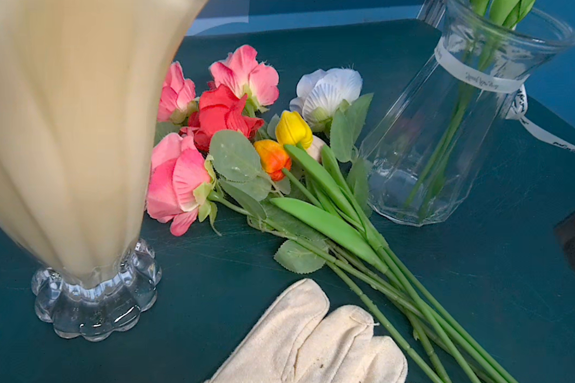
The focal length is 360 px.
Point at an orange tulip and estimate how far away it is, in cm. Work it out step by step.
Pixel: (275, 160)
Opposite edges: (261, 140), (283, 173)
Size in pixels = sqrt((283 - 261)**2 + (173 - 140)**2) = 40 px
Physical size ~ 3.6 cm
Depth = focal length * physical size / size in pixels = 360 * 3.6 / 40 = 32.4 cm
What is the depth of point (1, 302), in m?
0.25
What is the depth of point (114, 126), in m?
0.13
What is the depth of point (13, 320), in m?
0.25
